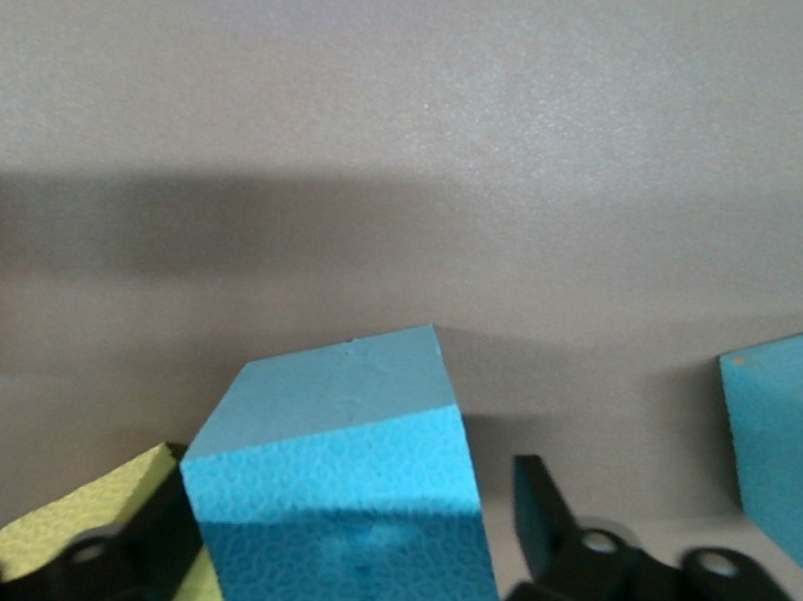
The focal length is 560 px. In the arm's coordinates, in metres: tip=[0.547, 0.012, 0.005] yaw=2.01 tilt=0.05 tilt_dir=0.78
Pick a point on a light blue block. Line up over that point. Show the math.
Light blue block: at (330, 477)
Spot straight below the gripper: (362, 467)
Error right in the image ≈ -0.004 m
Error up in the image ≈ 0.027 m
Image right, in the arm's axes = (cos(yaw), sin(yaw)) = (cos(2.01), sin(2.01)) = (-0.425, 0.905)
Image up, in the arm's axes = (-sin(yaw), cos(yaw)) = (-0.905, -0.425)
Move = error right × image right + error up × image up = -0.004 × (-0.425, 0.905) + 0.027 × (-0.905, -0.425) = (-0.023, -0.015) m
New position = tip + move = (0.547, 0.012) + (-0.023, -0.015) = (0.524, -0.003) m
Distance to move = √((-0.023)² + (-0.015)²) = 0.027 m
Lined up before the move (within 0.02 m)? 0.027 ≥ 0.02, so no
